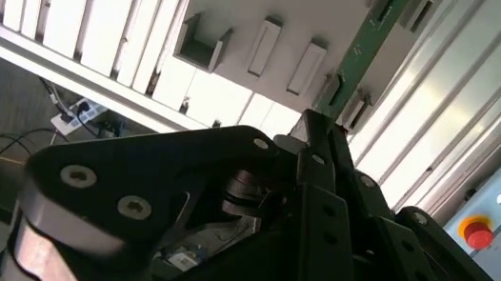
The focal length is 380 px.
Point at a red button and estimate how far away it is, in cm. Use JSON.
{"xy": [477, 233], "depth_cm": 40.5}
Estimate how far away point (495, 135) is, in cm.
40.9
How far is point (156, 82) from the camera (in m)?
0.404
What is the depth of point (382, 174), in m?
0.445
